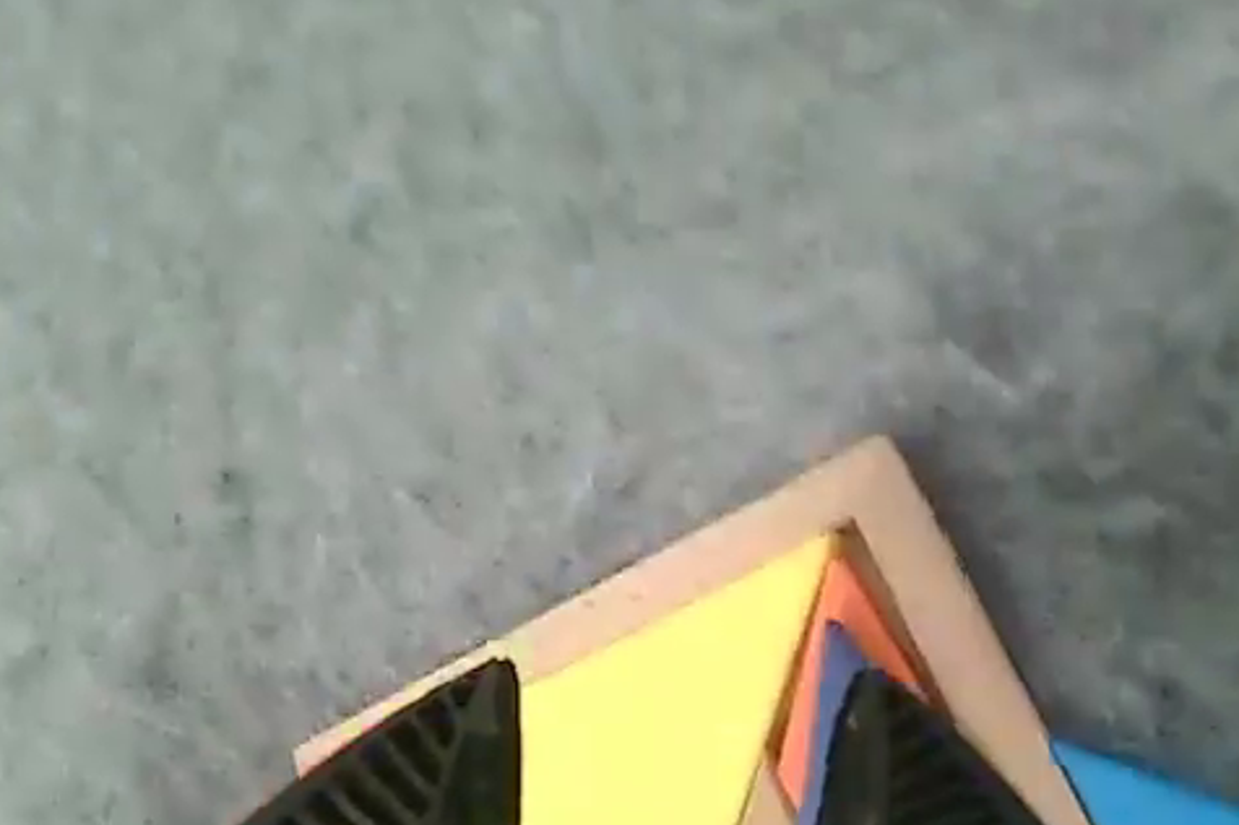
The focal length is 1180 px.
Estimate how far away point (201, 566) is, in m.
0.261
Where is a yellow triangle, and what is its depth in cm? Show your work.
Location: (646, 735)
Edges: (553, 677), (762, 748)
Size in pixels = √((762 - 553)² + (748 - 677)²) = 221 px
Physical size ≈ 3.8 cm
Depth = focal length · physical size / size in pixels = 1180 · 3.8 / 221 = 20.3 cm
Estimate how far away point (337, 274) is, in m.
0.248
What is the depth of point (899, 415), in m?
0.186
